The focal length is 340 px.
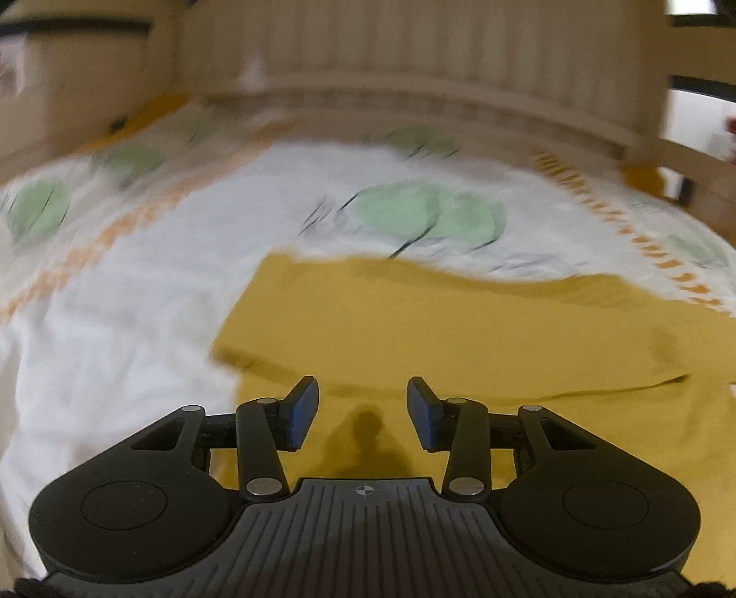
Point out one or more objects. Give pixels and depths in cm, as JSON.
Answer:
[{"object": "mustard-yellow garment", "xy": [437, 330], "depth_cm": 24.9}, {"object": "bedsheet", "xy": [137, 284], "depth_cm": 29.1}, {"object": "beige slatted headboard", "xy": [414, 55], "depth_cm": 96.7}]

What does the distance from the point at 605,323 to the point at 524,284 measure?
0.09m

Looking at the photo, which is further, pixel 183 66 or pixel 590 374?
pixel 183 66

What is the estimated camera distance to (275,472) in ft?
0.22

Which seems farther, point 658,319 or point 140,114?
point 140,114

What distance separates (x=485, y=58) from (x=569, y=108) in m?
0.37

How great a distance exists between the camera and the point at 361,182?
61.3 cm

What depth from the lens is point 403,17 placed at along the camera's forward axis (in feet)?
2.89

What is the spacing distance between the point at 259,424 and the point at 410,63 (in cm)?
128.6

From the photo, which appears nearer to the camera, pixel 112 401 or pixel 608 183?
pixel 112 401

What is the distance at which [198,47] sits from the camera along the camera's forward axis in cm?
94.7

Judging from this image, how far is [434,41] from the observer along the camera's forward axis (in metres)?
0.93

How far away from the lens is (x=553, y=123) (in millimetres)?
1023

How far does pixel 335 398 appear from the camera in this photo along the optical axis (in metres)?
0.20

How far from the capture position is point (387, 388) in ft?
0.66

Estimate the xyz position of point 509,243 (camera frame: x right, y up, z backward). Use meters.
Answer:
(0.185, 0.082, -0.402)

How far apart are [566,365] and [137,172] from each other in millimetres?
825

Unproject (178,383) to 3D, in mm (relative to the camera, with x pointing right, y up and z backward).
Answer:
(-121, -49, -197)
